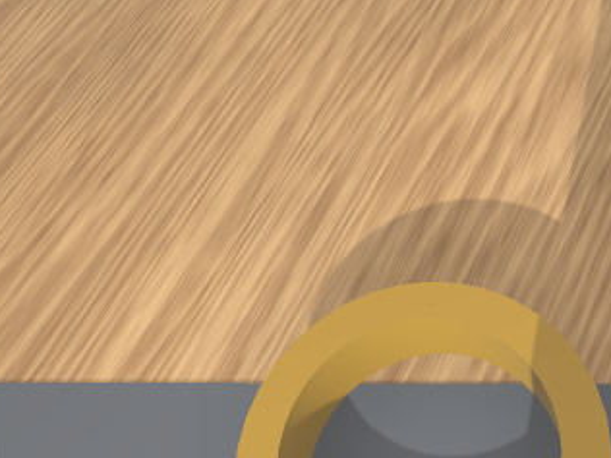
At what distance from the camera does the spot at (395, 416) appear? I need it in millimeters. Just the number.

232

Next, the distance between the spot at (55, 107) and the spot at (281, 159). I need it in millimeters. Just the number.

126

Along the viewing direction, how far away is the spot at (269, 53)? I need it in millimeters. Just the number.

345

Which one is farther, camera-wise: the spot at (258, 172) or the spot at (490, 335)?

spot at (258, 172)

If you measured from the camera, would the spot at (281, 159) or the spot at (55, 107) be closer?

spot at (281, 159)

Work out how far the spot at (277, 109) is from the camera's viewpoint. I need it in millimeters. Just the number.

324

